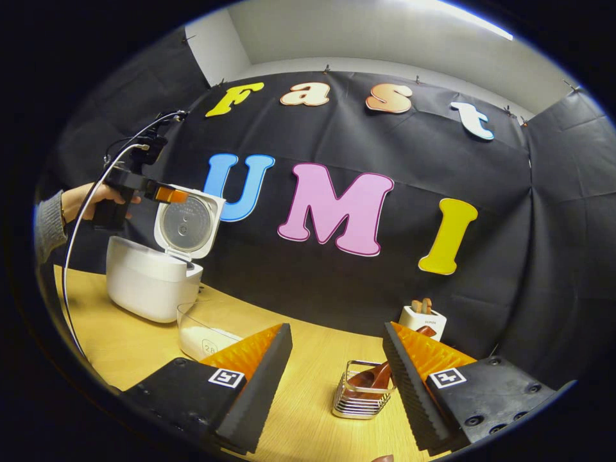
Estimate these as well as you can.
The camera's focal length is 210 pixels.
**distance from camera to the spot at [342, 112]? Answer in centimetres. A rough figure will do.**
That's 73 centimetres.

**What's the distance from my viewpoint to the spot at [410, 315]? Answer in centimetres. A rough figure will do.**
Roughly 49 centimetres from the viewpoint.

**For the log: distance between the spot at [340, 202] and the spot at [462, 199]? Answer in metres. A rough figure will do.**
About 0.45 metres.

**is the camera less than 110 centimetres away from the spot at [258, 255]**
yes

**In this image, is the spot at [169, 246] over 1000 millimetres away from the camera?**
no

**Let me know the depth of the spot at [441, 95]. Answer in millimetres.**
The depth is 657 millimetres.

